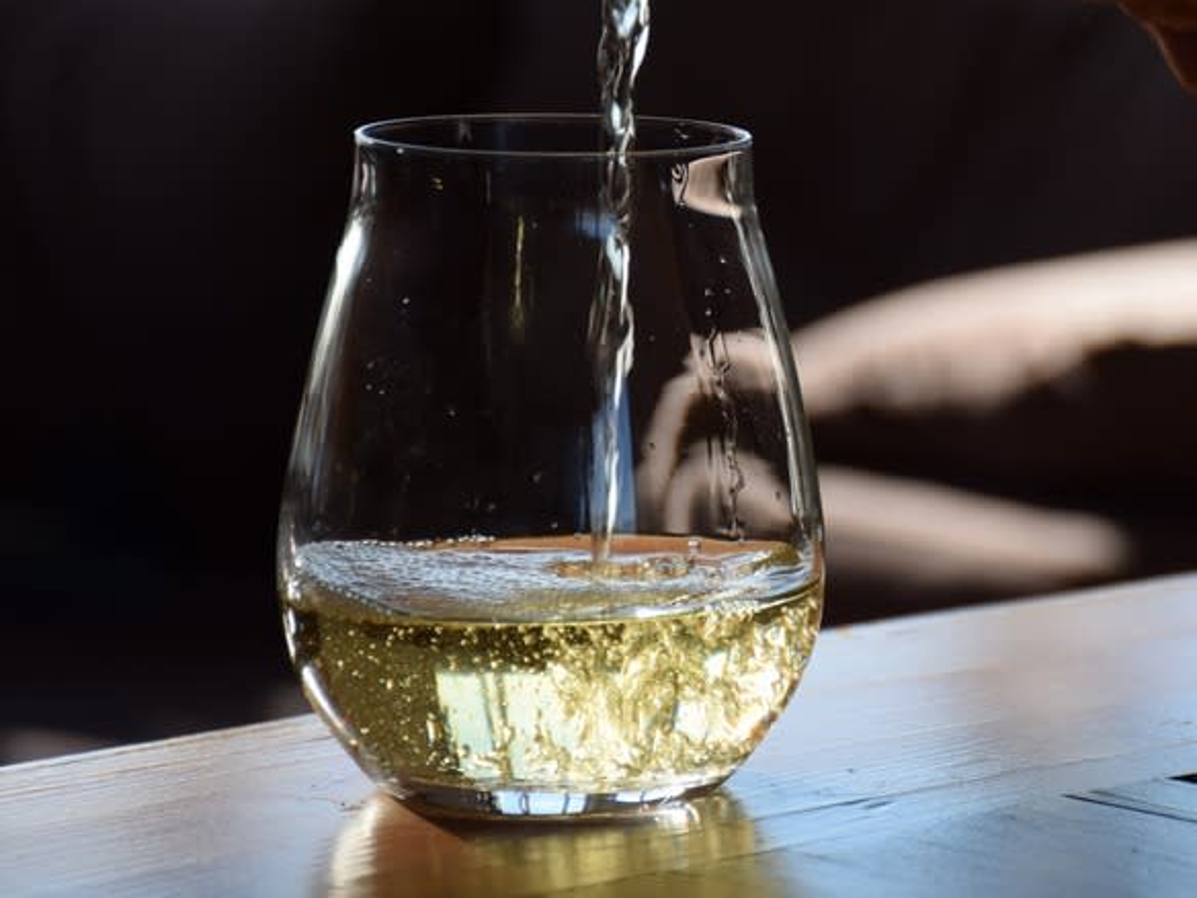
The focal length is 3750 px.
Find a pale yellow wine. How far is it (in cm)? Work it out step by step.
Pixel: (550, 657)
Endpoints: (296, 657), (808, 657)
Size in the image = 808 − 296 = 512 px
Real size ≈ 8.4 cm
Depth = focal length × real size / size in the image = 3750 × 8.4 / 512 = 61.5 cm
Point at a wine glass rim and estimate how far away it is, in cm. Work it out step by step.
Pixel: (646, 121)
Endpoints: (355, 134), (749, 138)
Size in the image = √((749 − 355)² + (138 − 134)²) = 394 px
Real size ≈ 6.8 cm
Depth = focal length × real size / size in the image = 3750 × 6.8 / 394 = 64.7 cm
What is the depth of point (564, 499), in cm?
61.5
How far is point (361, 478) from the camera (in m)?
0.622
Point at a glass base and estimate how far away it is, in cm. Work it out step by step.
Pixel: (544, 802)
Endpoints: (392, 794), (724, 778)
Size in the image = √((724 − 392)² + (794 − 778)²) = 332 px
Real size ≈ 5.6 cm
Depth = focal length × real size / size in the image = 3750 × 5.6 / 332 = 63.3 cm
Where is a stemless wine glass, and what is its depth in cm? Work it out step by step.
Pixel: (517, 486)
Endpoints: (548, 117), (554, 812)
Size in the image = √((554 − 548)² + (812 − 117)²) = 695 px
Real size ≈ 11.5 cm
Depth = focal length × real size / size in the image = 3750 × 11.5 / 695 = 62.1 cm
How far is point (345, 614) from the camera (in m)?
0.617
